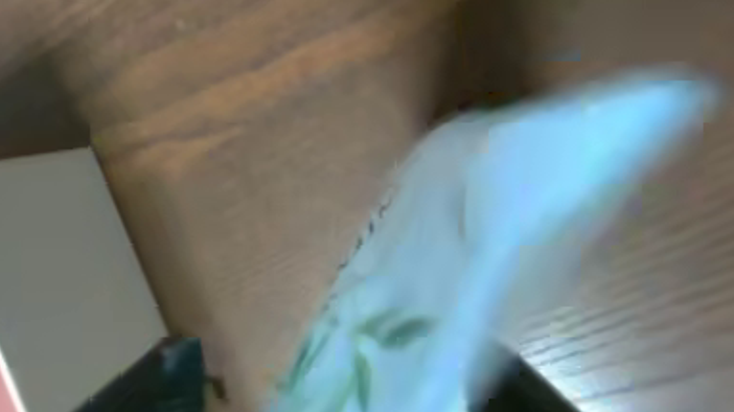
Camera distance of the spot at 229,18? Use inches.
I'd estimate 10.2 in.
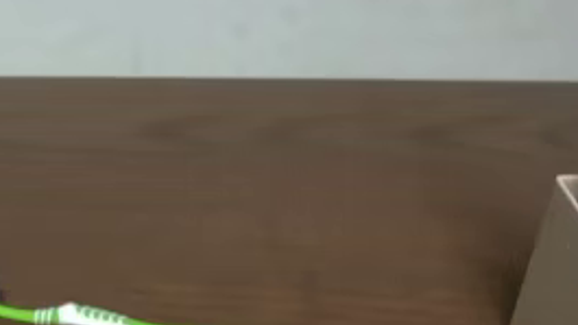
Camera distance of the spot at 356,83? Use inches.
I'd estimate 24.7 in.
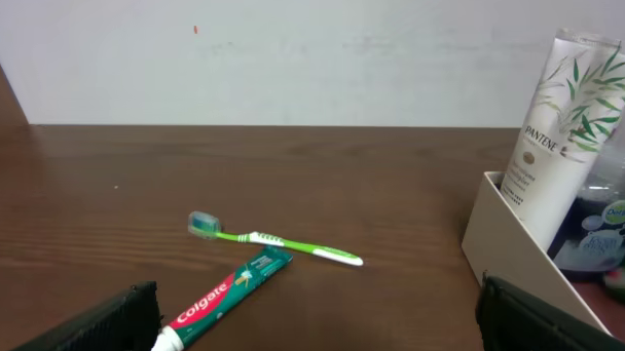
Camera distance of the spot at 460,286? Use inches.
I'd estimate 12.1 in.
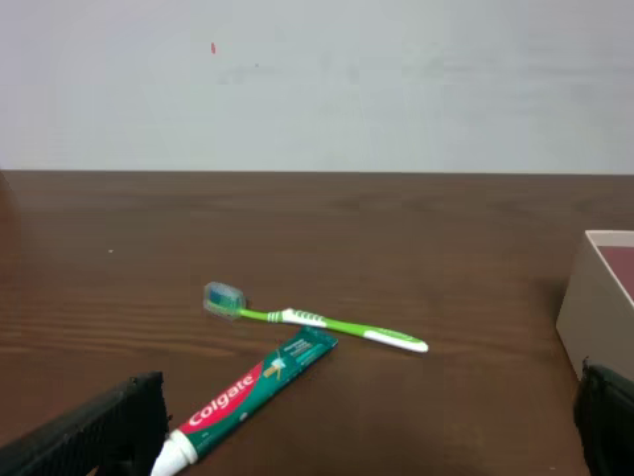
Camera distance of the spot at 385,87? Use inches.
I'd estimate 21.7 in.
